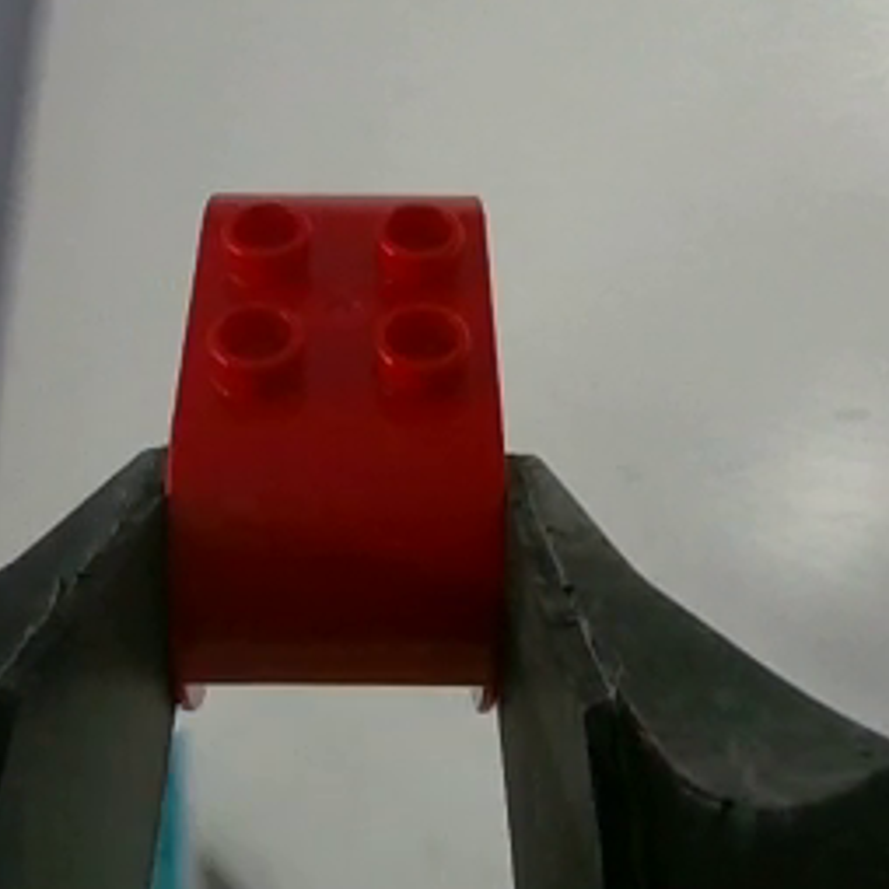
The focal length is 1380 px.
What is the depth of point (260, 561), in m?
0.128
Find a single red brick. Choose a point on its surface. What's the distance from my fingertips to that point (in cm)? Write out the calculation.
Where the fingertips would meet: pixel (342, 488), depth ≈ 14.9 cm
Single red brick: pixel (337, 432), depth ≈ 13.3 cm
Forward = object depth - fingertip depth = 13.3 - 14.9 = -1.6 cm
Right of the fingertips ≈ 0.0 cm
Down from the fingertips ≈ -0.7 cm
Distance = sqrt(forward^2 + right^2 + down^2) = sqrt((-1.6)^2 + 0.0^2 + (-0.7)^2) = 1.7 cm
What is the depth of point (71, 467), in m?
0.630
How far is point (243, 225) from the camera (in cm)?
15.1
